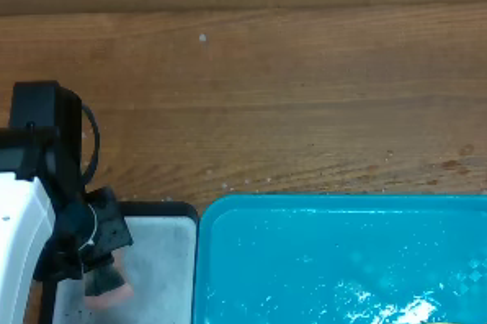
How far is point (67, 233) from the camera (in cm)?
66.5
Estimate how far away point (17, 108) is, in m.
0.635
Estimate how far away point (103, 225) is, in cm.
73.5
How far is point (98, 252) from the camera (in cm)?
72.6
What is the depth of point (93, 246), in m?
0.722
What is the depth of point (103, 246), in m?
0.728
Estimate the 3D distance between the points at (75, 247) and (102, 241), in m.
0.036
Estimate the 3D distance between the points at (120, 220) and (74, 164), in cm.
12.7
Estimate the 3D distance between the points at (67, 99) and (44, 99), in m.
0.031
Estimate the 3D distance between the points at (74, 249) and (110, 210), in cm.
6.1
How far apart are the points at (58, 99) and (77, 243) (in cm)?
13.1
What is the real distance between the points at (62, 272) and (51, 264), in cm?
1.3
